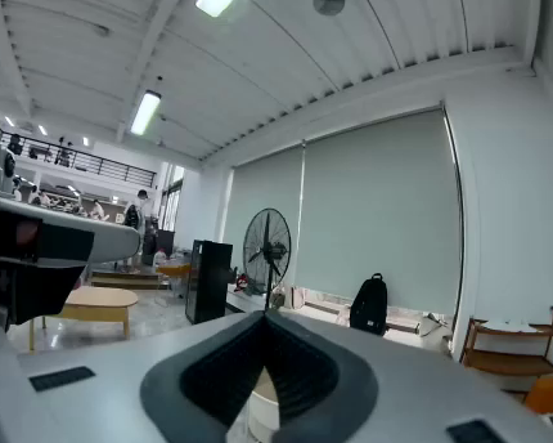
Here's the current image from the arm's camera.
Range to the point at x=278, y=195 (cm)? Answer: 266.3 centimeters
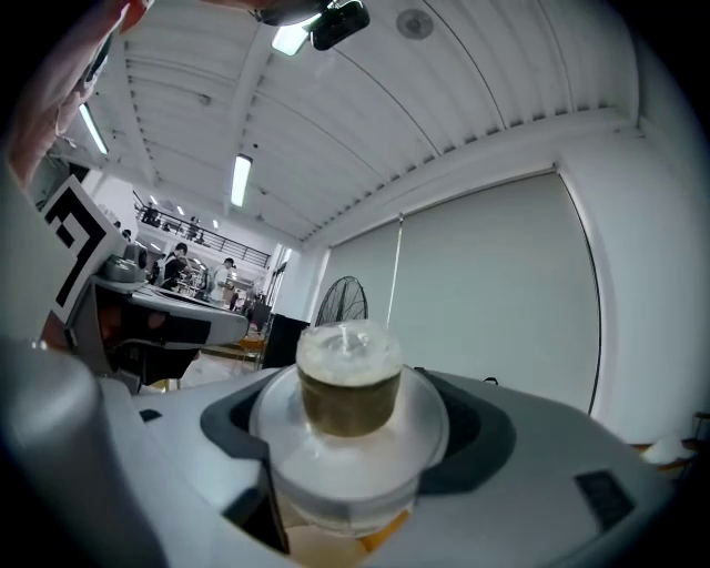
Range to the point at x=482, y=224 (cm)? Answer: 115.2 centimeters
